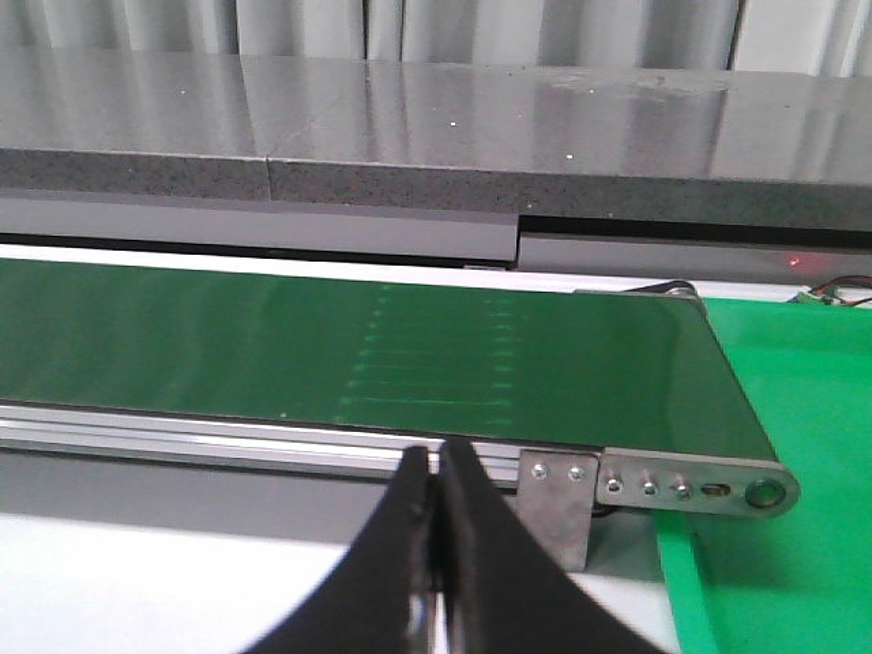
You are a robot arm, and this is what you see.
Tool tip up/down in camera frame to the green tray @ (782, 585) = Down
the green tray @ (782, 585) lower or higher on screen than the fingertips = Lower
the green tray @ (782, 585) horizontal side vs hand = Right
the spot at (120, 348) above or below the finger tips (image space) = Above
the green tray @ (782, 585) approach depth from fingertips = 14 cm
